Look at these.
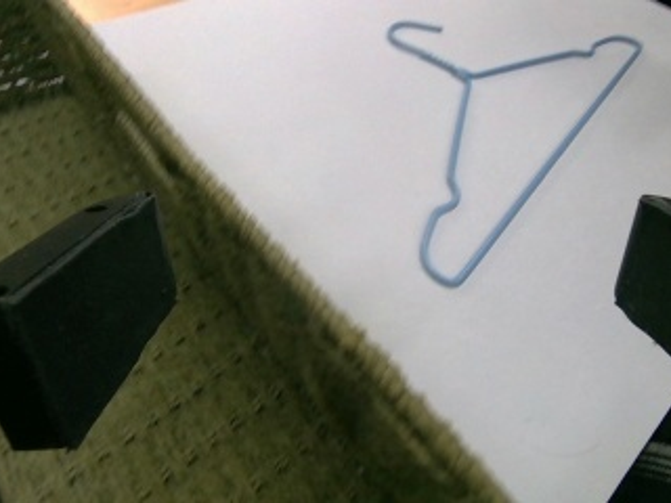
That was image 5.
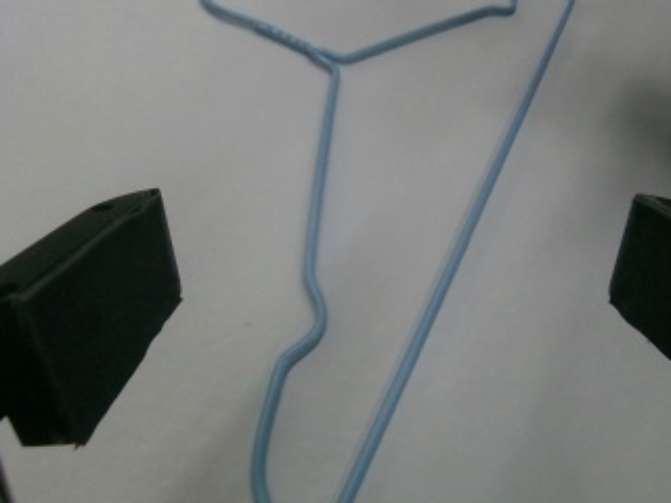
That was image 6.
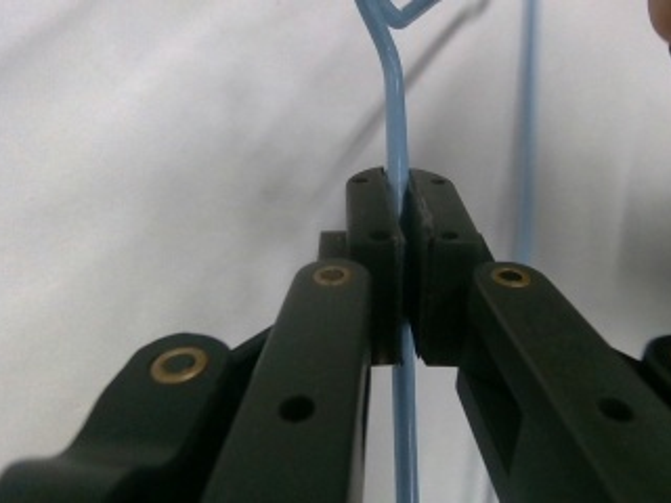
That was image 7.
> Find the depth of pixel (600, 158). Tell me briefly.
Pixel (600, 158) is at a depth of 23.4 centimetres.
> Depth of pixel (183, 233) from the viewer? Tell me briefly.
Pixel (183, 233) sits 12.6 centimetres from the camera.
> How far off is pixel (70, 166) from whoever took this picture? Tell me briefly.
The distance between the lens and pixel (70, 166) is 11.9 centimetres.
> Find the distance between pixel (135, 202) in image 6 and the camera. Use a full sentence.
Pixel (135, 202) in image 6 lies at roughly 8.4 centimetres from the camera.
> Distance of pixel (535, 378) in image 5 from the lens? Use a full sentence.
Seen from the camera, pixel (535, 378) in image 5 lies at a depth of 23.2 centimetres.
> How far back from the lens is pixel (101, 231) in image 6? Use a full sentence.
Measured from the camera, pixel (101, 231) in image 6 is 7.3 centimetres away.
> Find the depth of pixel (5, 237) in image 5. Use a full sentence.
In camera coordinates, pixel (5, 237) in image 5 has a depth of 26.5 centimetres.
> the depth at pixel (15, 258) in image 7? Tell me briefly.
Pixel (15, 258) in image 7 sits 10.9 centimetres from the camera.
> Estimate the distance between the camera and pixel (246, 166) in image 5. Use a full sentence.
Looking through the camera, pixel (246, 166) in image 5 is about 31.0 centimetres away.
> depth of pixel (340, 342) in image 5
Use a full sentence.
The image puts pixel (340, 342) in image 5 at a depth of 11.4 centimetres.
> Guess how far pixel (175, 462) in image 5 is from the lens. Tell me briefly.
The depth of pixel (175, 462) in image 5 is 20.0 centimetres.
